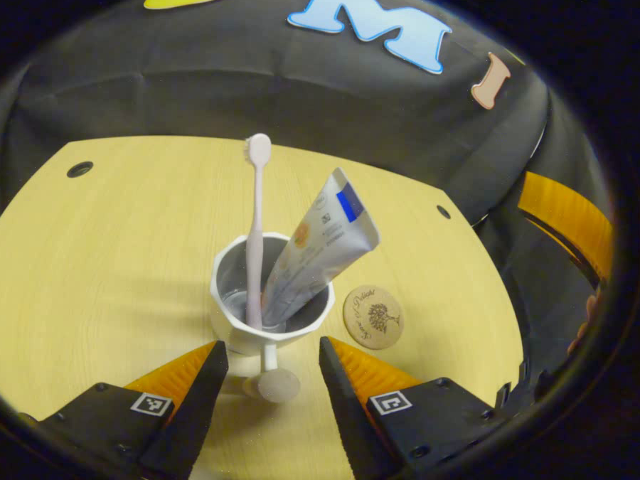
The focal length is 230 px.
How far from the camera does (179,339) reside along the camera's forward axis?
161mm

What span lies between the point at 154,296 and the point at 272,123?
462mm

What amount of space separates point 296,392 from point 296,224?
0.261m

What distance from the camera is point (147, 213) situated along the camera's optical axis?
233mm

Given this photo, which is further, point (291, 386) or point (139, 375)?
point (139, 375)

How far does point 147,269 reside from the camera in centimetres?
19.0

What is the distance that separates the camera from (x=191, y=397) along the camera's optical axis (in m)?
0.062

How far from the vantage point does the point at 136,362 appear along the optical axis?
12.5cm

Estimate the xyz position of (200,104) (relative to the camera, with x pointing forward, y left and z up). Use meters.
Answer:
(0.362, 0.235, 0.345)

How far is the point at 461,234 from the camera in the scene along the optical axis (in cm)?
56.0

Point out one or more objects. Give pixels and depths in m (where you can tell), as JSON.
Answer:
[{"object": "toothpaste", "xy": [319, 252]}, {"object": "toothbrush", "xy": [257, 227], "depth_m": 0.120}, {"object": "coaster", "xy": [373, 317], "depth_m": 0.264}, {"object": "tabletop", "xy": [97, 269], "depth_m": 0.157}, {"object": "cup", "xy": [242, 335], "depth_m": 0.118}]

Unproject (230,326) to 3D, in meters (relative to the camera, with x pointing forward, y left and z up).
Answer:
(0.111, 0.048, -0.055)

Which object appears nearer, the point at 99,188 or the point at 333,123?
the point at 99,188

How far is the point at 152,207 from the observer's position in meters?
0.243

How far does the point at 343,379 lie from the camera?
0.092m

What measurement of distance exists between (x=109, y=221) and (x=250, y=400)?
295mm

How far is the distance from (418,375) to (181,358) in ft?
0.950

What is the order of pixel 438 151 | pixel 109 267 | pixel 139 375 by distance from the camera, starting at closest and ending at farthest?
pixel 139 375 < pixel 109 267 < pixel 438 151
